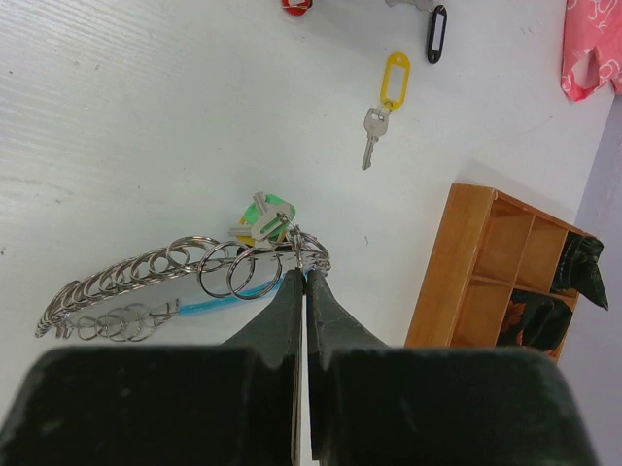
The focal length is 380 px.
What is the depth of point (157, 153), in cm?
24.5
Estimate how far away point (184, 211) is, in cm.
26.1
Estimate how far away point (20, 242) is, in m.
0.216
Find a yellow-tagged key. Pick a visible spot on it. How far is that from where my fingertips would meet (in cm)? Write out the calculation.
Where the fingertips would meet: at (306, 277), depth: about 14.9 cm
Yellow-tagged key: at (398, 63), depth: about 32.9 cm
Forward = object depth - fingertip depth = 32.9 - 14.9 = 18.0 cm
Right of the fingertips: about 7.9 cm
Down from the fingertips: about -16.6 cm
Straight-line distance = sqrt(forward^2 + right^2 + down^2) = sqrt(18.0^2 + 7.9^2 + (-16.6)^2) = 25.7 cm
